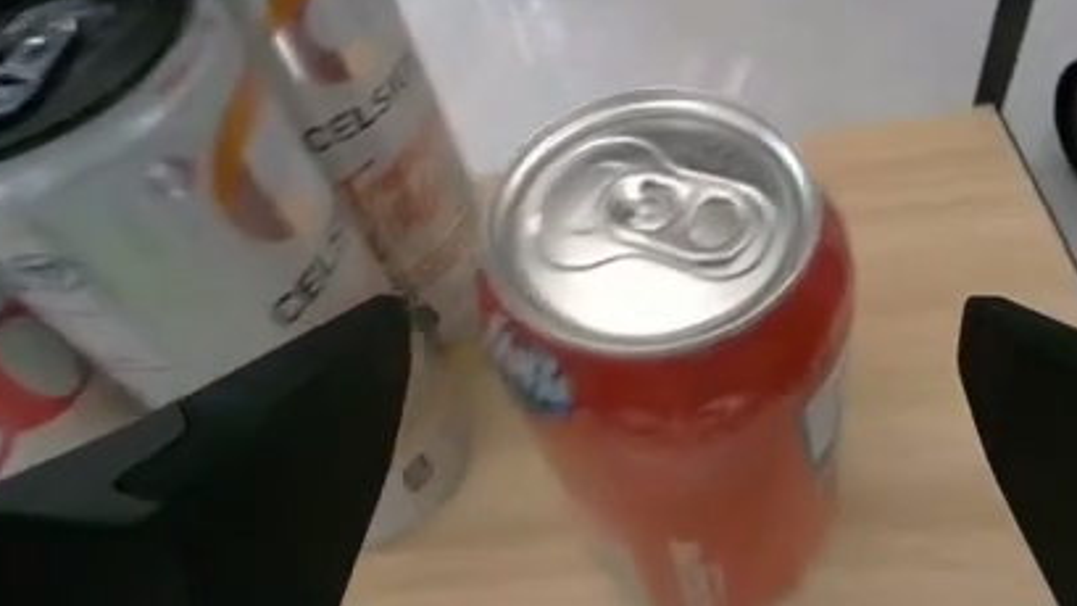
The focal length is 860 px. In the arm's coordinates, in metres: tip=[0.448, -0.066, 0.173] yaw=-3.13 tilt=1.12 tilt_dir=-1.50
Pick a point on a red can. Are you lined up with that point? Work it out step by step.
Red can: at (670, 346)
Spot straight below the gripper: (688, 408)
Offset right in the picture ≈ -0.001 m
Offset up in the picture ≈ 0.004 m
Picture right, in the arm's axes = (cos(yaw), sin(yaw)) = (cos(-3.13), sin(-3.13)) = (-1.000, -0.012)
Picture up, in the arm's axes = (-sin(yaw), cos(yaw)) = (0.012, -1.000)
Move = offset right × picture right + offset up × picture up = -0.001 × (-1.000, -0.012) + 0.004 × (0.012, -1.000) = (0.001, -0.004) m
New position = tip + move = (0.448, -0.066) + (0.001, -0.004) = (0.449, -0.070) m
Distance to move = √(0.001² + (-0.004)²) = 0.004 m
Lined up (within 0.02 m)? 0.004 < 0.02, so yes
